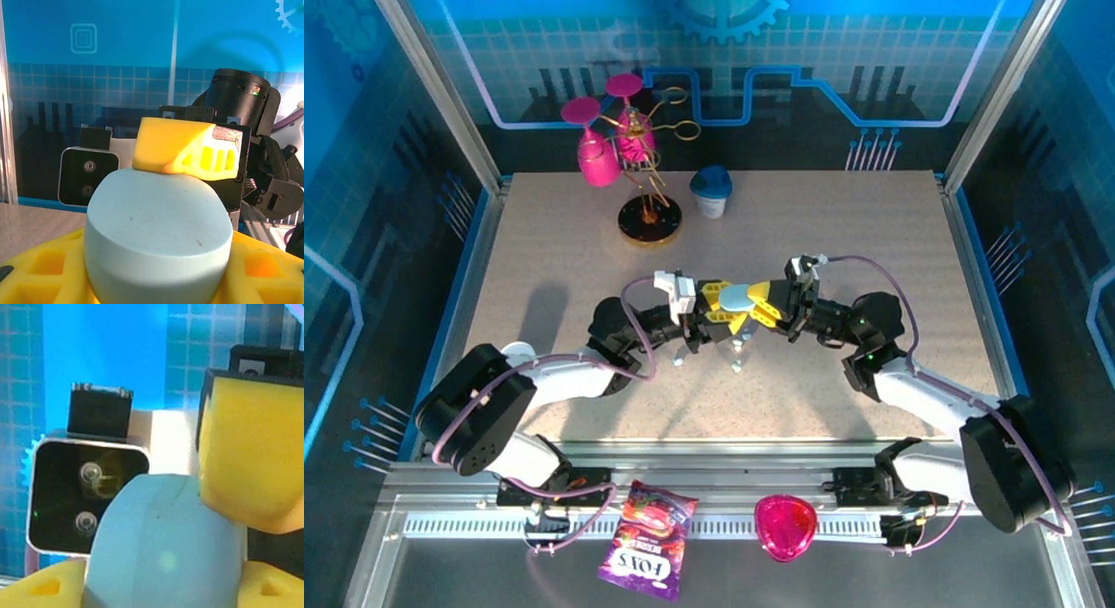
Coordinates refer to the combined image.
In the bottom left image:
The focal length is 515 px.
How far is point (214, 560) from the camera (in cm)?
8.2
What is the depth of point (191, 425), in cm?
19.2
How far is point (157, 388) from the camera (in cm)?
76.9
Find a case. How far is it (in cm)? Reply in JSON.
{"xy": [161, 566], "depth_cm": 7.9}
